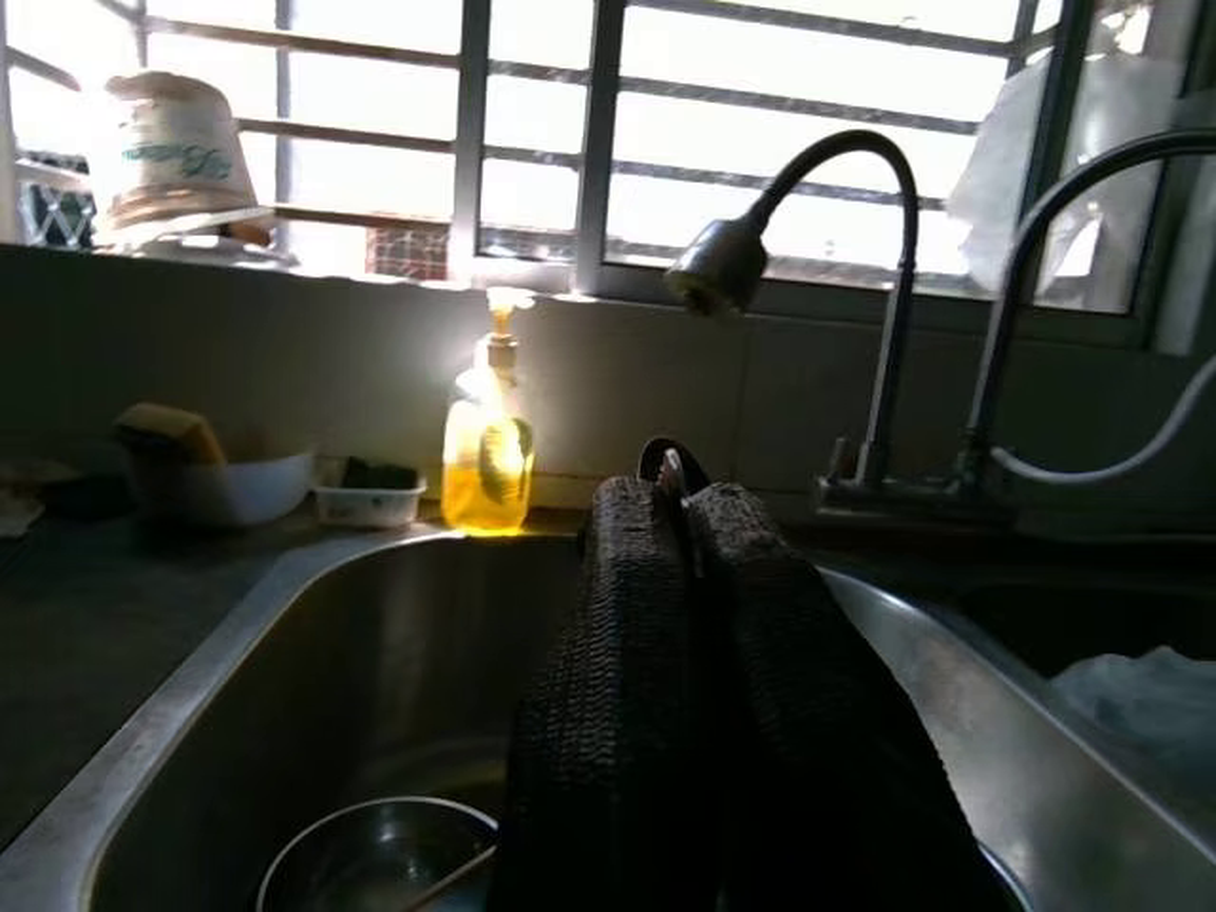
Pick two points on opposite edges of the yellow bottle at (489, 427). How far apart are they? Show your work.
Real size ≈ 20.7 cm
Edges: (484, 535), (496, 290)
Size in pixels = √((496 − 484)² + (535 − 290)²) = 245 px
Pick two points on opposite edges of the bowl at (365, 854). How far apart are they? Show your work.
Real size ≈ 12.1 cm
Edges: (280, 854), (479, 854)
Size in pixels = 479 − 280 = 199 px
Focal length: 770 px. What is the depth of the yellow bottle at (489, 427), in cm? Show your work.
Depth = focal length × real size ÷ size in pixels = 770 × 20.7 ÷ 245 = 65.1 cm
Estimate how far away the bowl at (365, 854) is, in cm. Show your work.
Depth = focal length × real size ÷ size in pixels = 770 × 12.1 ÷ 199 = 46.8 cm
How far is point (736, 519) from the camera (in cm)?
8.9
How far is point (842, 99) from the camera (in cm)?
77.8
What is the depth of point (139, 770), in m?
0.304
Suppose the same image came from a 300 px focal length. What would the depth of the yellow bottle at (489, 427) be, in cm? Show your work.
Depth = focal length × real size ÷ size in pixels = 300 × 20.7 ÷ 245 = 25.3 cm
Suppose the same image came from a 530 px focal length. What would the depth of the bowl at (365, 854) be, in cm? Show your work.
Depth = focal length × real size ÷ size in pixels = 530 × 12.1 ÷ 199 = 32.2 cm
